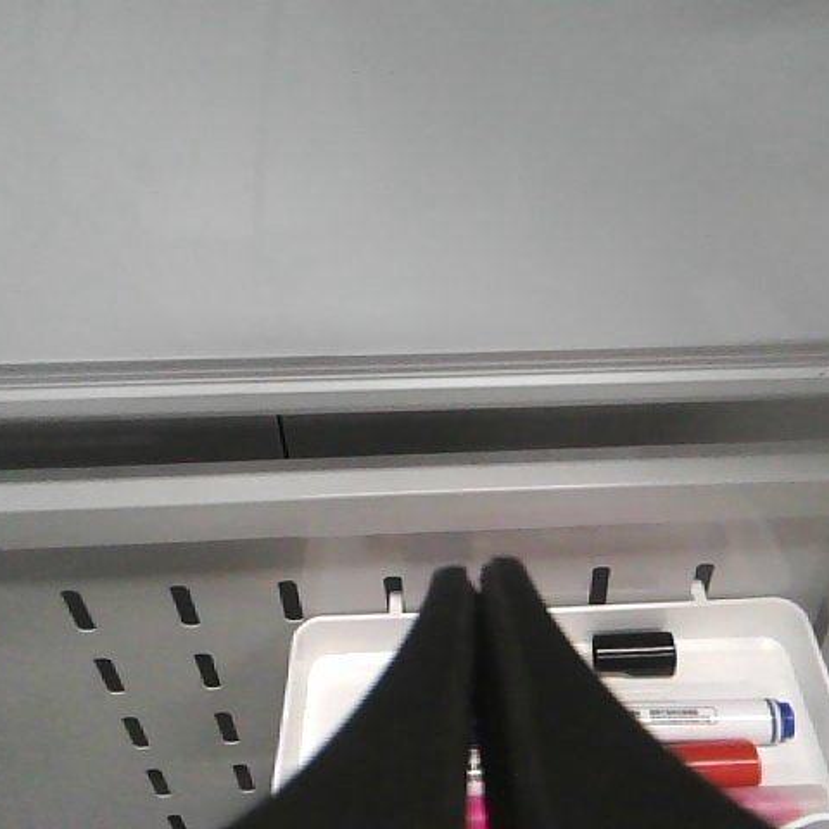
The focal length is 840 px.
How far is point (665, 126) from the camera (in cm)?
22.8
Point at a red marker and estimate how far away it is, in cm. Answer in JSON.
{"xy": [722, 760], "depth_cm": 29.8}
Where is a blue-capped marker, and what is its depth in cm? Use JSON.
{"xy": [717, 712], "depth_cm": 31.3}
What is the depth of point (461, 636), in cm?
9.1
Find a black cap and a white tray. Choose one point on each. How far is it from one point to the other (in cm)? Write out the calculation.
Black cap: at (632, 653), depth ~ 33.3 cm
White tray: at (325, 683), depth ~ 32.4 cm
Difference across the image ~ 11.9 cm
Depth difference = 33.3 - 32.4 = 0.9 cm
Distance = sqrt(difference across the image**2 + depth difference**2) = sqrt(11.9**2 + 0.9**2) = 11.9 cm
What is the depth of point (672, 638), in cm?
33.8
